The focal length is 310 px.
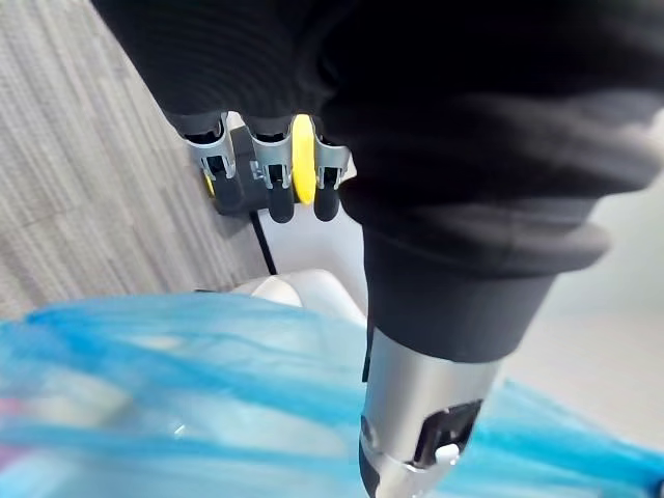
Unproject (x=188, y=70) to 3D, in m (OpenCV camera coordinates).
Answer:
(-0.033, -0.041, 0.068)

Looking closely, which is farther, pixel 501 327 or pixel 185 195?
pixel 185 195

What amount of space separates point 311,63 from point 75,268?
0.909 meters

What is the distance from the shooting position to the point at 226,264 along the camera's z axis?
1.338 m

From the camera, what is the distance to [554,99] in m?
0.042

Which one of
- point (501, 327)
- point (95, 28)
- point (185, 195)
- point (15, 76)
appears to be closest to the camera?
point (501, 327)

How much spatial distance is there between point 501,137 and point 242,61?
0.165 ft

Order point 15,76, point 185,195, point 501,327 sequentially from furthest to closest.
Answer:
point 185,195 → point 15,76 → point 501,327

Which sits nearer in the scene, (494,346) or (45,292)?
(494,346)

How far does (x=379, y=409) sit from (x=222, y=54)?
0.085m

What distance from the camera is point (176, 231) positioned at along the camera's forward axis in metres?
1.068

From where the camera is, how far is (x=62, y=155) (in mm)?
731

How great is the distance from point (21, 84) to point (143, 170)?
33.0 cm

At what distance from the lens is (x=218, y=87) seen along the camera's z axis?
0.232 ft

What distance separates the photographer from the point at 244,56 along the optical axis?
0.060 metres

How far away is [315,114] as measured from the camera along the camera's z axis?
0.071 m

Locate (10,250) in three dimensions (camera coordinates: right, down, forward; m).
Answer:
(-0.646, -0.018, 0.610)

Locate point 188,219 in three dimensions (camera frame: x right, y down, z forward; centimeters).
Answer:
(-54.7, -14.5, 113.2)

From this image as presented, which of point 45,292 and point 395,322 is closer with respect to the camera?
point 395,322

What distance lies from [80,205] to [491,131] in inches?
38.18

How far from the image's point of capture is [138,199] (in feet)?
3.044

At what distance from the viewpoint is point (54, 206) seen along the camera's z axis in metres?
0.699

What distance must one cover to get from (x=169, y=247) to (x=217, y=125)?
40.94 inches
